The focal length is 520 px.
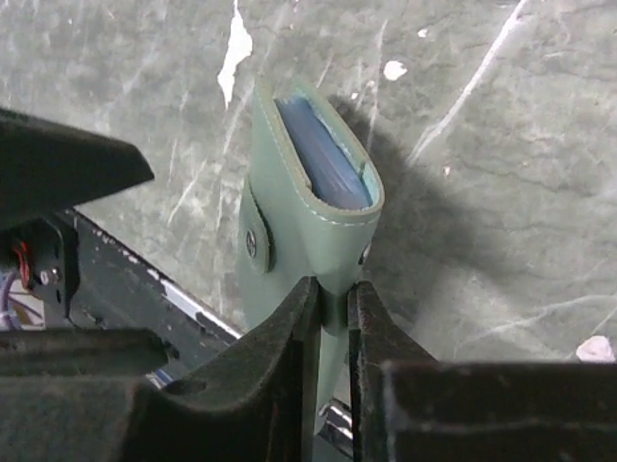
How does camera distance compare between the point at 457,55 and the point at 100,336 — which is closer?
the point at 100,336

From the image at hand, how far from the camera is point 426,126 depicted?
0.543 ft

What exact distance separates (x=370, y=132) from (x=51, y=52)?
0.256 m

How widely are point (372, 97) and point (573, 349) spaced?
0.103 m

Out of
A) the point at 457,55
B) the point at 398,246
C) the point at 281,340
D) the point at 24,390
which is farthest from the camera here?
the point at 398,246

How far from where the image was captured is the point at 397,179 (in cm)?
17.7

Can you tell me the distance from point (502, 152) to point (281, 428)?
11.3 cm

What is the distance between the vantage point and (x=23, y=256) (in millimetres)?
410

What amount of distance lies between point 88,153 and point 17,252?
0.292m

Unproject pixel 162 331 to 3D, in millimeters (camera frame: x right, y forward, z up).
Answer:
(-83, 308, -57)

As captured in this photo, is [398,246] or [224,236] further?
[224,236]

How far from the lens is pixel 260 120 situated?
0.155m

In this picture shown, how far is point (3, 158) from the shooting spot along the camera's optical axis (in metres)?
0.155

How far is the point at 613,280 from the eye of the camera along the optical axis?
0.134 metres

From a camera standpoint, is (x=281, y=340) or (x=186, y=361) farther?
(x=186, y=361)

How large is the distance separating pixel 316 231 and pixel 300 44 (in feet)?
0.320

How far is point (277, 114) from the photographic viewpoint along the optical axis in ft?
0.489

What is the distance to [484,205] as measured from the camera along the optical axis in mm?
156

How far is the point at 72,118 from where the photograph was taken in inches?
13.34

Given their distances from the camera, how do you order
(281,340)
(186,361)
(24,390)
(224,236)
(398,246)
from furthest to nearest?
(186,361) → (224,236) → (398,246) → (281,340) → (24,390)

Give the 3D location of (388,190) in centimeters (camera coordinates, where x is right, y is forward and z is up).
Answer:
(2.8, 18.1, 1.4)

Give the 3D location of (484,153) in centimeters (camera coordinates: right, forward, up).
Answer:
(5.3, 15.3, 2.3)

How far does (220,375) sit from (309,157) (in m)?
0.072
